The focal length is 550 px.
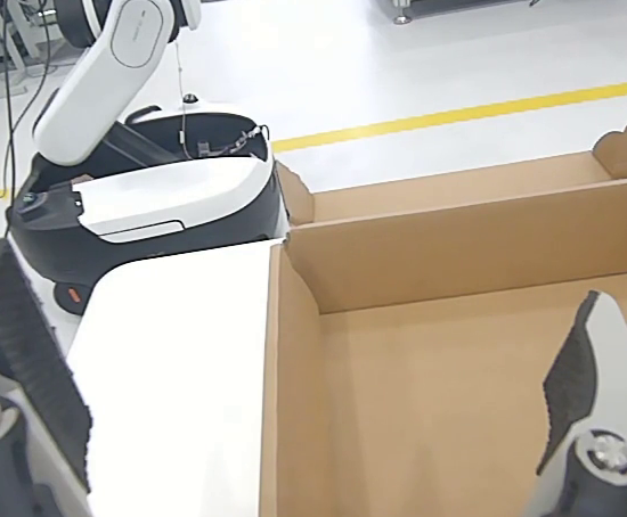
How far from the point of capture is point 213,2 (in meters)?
3.710

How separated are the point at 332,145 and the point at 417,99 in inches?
17.88

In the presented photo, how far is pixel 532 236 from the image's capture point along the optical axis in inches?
14.42

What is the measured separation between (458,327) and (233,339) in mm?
158

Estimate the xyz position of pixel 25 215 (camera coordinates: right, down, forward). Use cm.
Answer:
(-72.4, -10.8, 133.7)

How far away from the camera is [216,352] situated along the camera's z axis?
388mm

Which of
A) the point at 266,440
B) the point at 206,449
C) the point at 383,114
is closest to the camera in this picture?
the point at 266,440

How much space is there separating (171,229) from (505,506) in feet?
3.652

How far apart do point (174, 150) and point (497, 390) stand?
57.22 inches

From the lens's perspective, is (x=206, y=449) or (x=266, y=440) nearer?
(x=266, y=440)

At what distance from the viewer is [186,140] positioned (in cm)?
163.1

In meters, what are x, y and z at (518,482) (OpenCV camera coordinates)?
(0.103, 0.113, 0.273)

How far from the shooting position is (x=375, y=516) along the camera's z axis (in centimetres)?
26.9

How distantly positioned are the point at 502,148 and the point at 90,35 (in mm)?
1338

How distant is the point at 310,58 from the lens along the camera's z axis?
8.986 ft

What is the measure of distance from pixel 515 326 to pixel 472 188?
26.7 centimetres

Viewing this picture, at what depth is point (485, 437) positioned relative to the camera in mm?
296

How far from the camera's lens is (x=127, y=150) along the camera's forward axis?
57.66 inches

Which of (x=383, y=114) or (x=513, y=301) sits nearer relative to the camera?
(x=513, y=301)

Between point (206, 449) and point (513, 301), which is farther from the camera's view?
point (513, 301)

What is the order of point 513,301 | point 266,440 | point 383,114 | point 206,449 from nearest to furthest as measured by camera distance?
point 266,440
point 206,449
point 513,301
point 383,114

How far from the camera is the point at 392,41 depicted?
275.0cm

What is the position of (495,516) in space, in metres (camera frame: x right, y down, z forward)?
(0.088, 0.125, 0.262)
